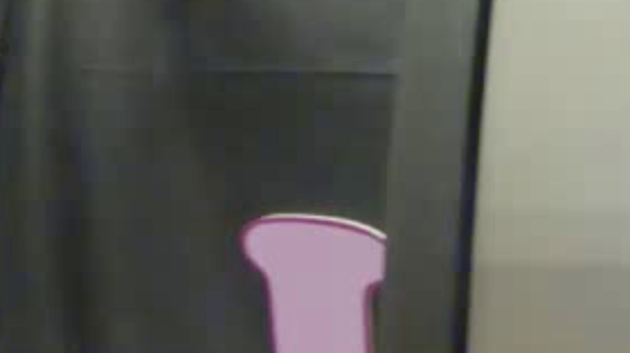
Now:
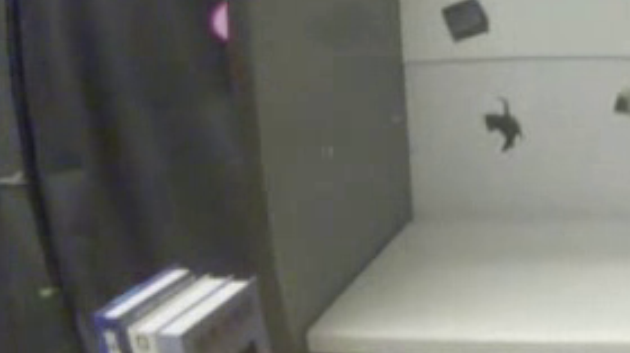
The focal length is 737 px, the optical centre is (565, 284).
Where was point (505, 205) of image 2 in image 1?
out of view
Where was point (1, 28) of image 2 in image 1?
out of view
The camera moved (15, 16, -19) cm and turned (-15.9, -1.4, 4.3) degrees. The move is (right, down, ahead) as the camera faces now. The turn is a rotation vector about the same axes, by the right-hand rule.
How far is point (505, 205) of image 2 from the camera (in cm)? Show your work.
Match in image 1: out of view, so can't triangulate
Estimated depth ≈ 65.3 cm
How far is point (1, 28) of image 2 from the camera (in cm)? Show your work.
Match in image 1: out of view, so can't triangulate
Estimated depth ≈ 73.7 cm
